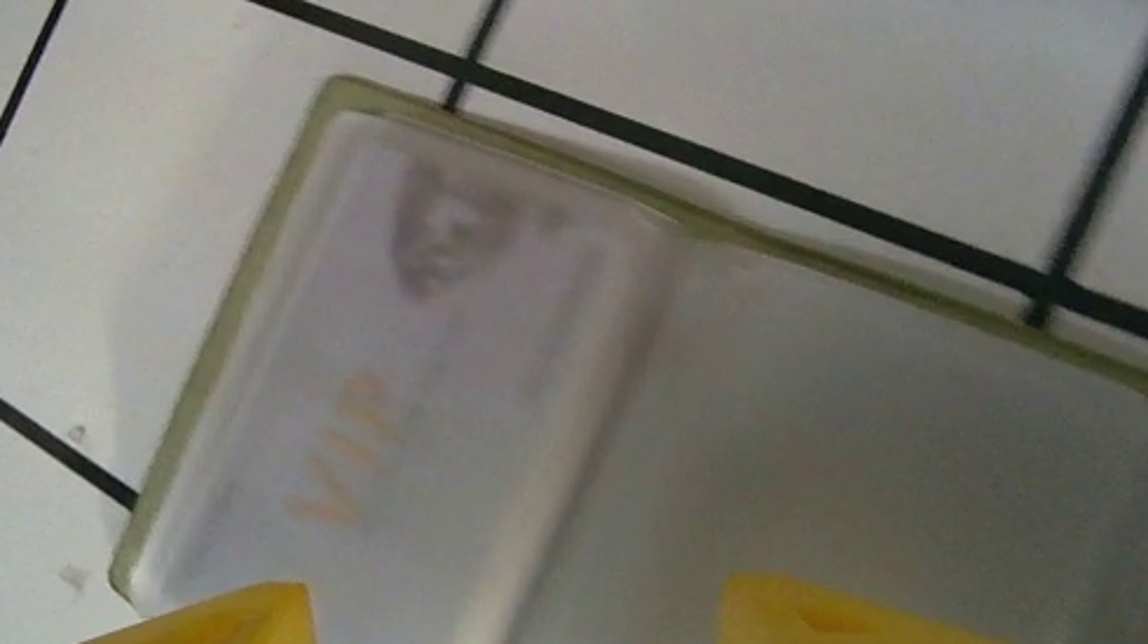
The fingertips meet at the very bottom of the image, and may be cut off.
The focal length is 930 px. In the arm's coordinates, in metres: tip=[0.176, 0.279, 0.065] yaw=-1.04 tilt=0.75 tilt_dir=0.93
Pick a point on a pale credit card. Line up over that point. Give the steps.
Pale credit card: at (422, 420)
Spot straight below the gripper: (629, 579)
Gap right in the image ≈ -0.031 m
Gap up in the image ≈ 0.025 m
Image right, in the arm's axes = (cos(yaw), sin(yaw)) = (cos(-1.04), sin(-1.04)) = (0.506, -0.862)
Image up, in the arm's axes = (-sin(yaw), cos(yaw)) = (0.862, 0.506)
Move = gap right × image right + gap up × image up = -0.031 × (0.506, -0.862) + 0.025 × (0.862, 0.506) = (0.006, 0.039) m
New position = tip + move = (0.176, 0.279) + (0.006, 0.039) = (0.182, 0.318) m
Length of the move = √(0.006² + 0.039²) = 0.039 m
Lined up before the move (within 0.02 m)? 0.039 ≥ 0.02, so no
